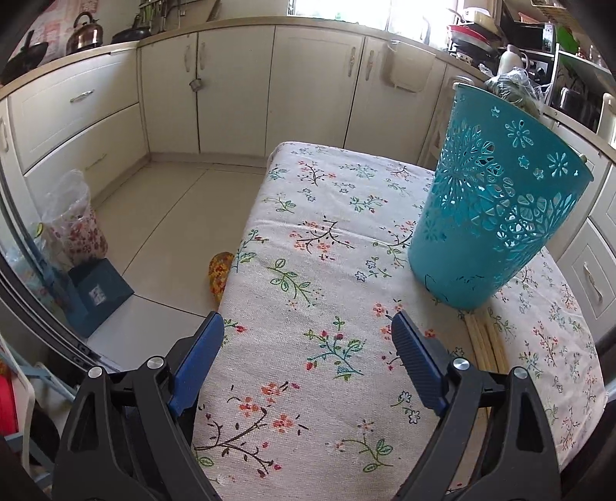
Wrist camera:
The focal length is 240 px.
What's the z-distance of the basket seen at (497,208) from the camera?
10.8 cm or so.

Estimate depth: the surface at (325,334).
Somewhere near 14.3 cm.

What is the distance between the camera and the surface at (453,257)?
15.0 cm or so.

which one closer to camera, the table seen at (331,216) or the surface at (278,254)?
The surface at (278,254) is closest.

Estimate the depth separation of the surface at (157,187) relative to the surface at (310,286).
I'd say 80.6 cm.

